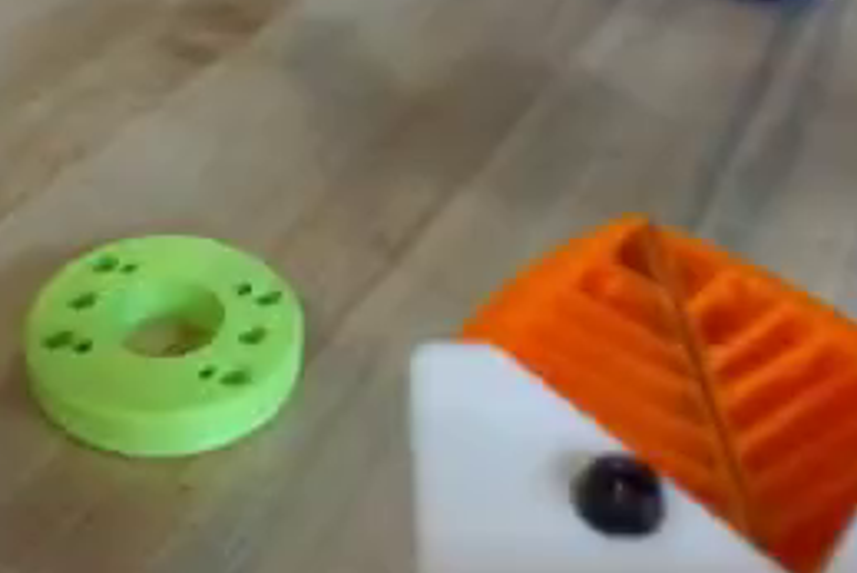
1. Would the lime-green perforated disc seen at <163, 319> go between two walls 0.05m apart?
no
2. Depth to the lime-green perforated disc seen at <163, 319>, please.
16.3in
